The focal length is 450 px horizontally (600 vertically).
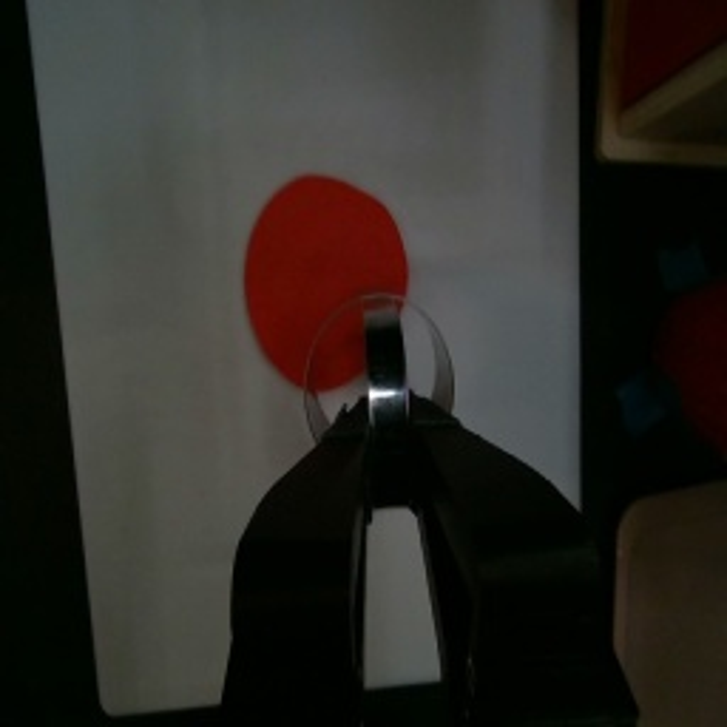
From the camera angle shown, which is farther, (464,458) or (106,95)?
(106,95)

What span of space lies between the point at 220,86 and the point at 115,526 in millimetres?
188

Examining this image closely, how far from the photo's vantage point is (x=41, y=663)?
0.25 m

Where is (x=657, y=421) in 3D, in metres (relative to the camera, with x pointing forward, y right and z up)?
(0.256, 0.172, -0.025)

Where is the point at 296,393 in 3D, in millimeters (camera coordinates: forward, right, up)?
(244, -35, -12)

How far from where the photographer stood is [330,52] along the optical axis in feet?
0.76

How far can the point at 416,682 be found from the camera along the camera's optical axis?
0.26 m

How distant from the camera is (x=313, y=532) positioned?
76 mm

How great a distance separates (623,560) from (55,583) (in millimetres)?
327

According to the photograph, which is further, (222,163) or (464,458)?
(222,163)

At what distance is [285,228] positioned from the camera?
236 mm

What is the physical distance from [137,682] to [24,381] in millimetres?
142

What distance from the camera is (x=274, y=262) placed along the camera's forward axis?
0.24 m

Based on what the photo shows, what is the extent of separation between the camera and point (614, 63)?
9.29 inches

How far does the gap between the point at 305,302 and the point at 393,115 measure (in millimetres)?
88

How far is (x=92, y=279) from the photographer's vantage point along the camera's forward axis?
0.767ft

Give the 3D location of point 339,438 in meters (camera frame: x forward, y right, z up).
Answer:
(0.110, -0.005, -0.014)

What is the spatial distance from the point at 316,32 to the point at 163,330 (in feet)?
0.47

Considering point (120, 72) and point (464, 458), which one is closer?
point (464, 458)

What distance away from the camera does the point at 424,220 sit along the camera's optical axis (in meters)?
0.24

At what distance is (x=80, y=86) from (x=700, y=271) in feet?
1.13
